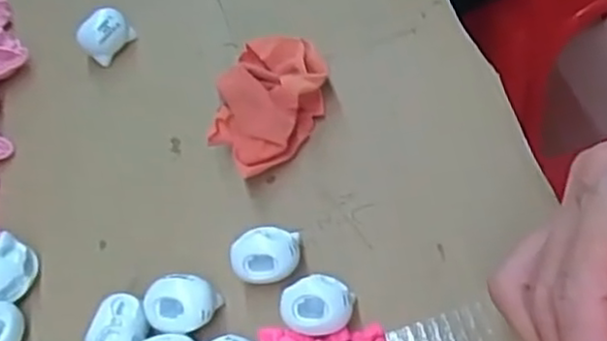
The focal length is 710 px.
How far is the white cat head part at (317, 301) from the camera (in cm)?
25.9
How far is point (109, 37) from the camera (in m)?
0.348
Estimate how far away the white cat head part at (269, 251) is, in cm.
27.4
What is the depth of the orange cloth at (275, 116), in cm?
31.2
